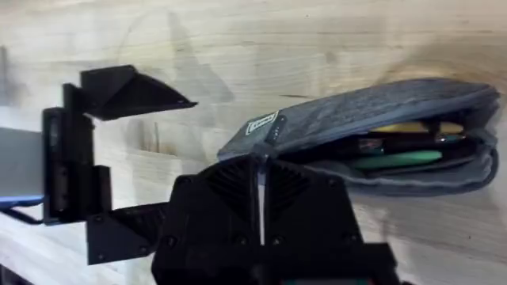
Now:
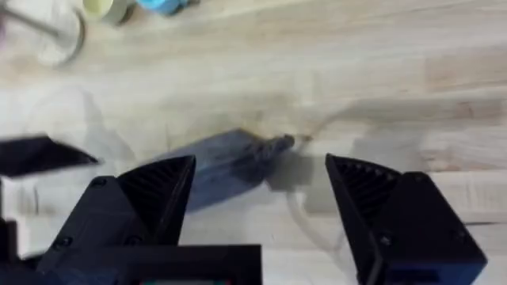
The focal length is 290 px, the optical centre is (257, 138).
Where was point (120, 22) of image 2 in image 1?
out of view
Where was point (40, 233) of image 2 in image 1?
[159, 170]
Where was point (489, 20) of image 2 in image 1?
out of view
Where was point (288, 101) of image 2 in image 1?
out of view
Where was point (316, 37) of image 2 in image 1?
out of view
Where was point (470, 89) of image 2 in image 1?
out of view
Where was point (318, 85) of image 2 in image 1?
out of view
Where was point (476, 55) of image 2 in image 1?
out of view
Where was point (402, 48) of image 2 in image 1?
out of view
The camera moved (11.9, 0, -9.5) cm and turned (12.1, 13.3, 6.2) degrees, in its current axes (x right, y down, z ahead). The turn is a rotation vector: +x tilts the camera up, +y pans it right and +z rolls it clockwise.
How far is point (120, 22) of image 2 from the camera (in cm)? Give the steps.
In image 1: out of view, so can't triangulate
Depth ≈ 44.4 cm
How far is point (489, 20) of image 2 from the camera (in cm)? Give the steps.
In image 1: out of view, so can't triangulate
Depth ≈ 32.1 cm
